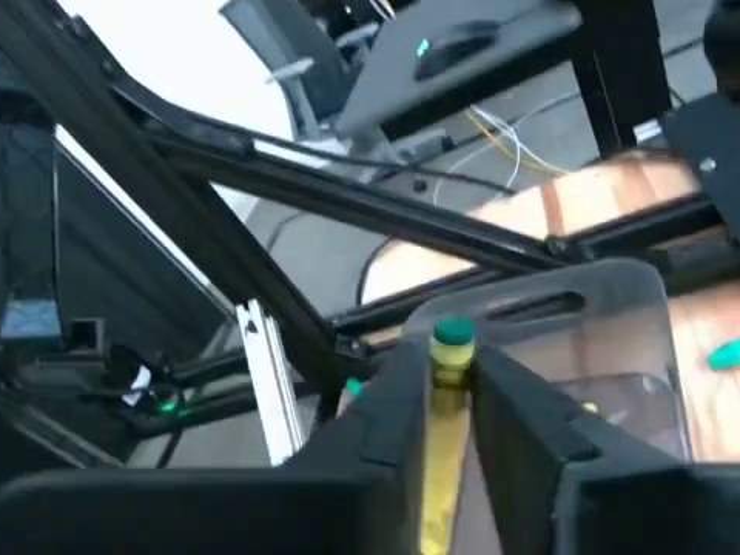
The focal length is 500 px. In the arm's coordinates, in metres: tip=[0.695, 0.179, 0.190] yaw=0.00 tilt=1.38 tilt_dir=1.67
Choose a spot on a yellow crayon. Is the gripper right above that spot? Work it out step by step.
Yellow crayon: pixel (441, 406)
Where the gripper would land: (452, 363)
Gap right in the image ~ -0.004 m
Gap up in the image ~ -0.010 m
Image right, in the arm's axes = (cos(yaw), sin(yaw)) = (cos(0.00), sin(0.00)) = (1.000, 0.000)
Image up, in the arm's axes = (-sin(yaw), cos(yaw)) = (0.000, 1.000)
Move = gap right * image right + gap up * image up = -0.004 * (1.000, 0.000) + (-0.010) * (0.000, 1.000) = (-0.004, -0.010) m
New position = tip + move = (0.695, 0.179) + (-0.004, -0.010) = (0.691, 0.169) m
Distance to move = sqrt((-0.004)**2 + (-0.010)**2) = 0.011 m
Lined up (within 0.02 m)? 0.011 < 0.02, so yes
